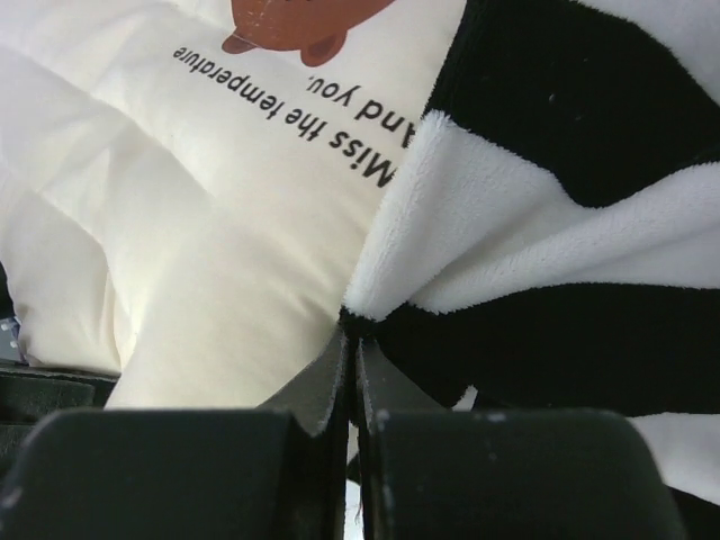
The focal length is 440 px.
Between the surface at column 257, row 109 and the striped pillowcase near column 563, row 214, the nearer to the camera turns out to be the striped pillowcase near column 563, row 214.
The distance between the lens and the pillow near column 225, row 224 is 6.8 in.
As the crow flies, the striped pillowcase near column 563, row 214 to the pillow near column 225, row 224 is 5.0 in.
